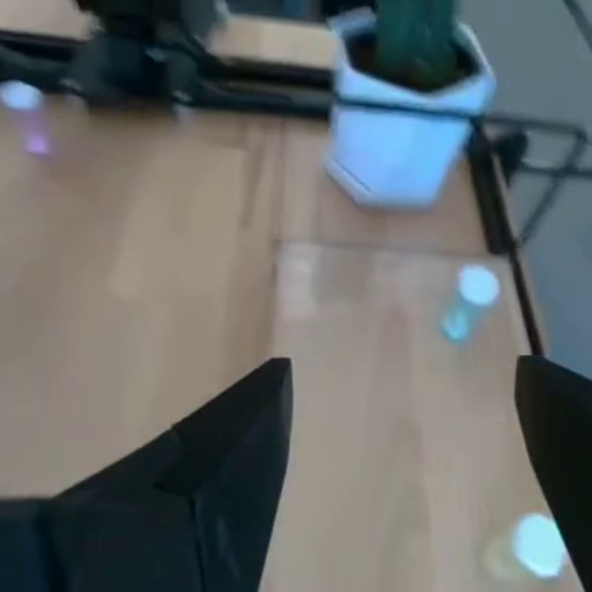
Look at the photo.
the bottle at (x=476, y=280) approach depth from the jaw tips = 0.244 m.
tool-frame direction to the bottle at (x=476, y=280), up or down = Down.
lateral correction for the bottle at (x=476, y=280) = Right.
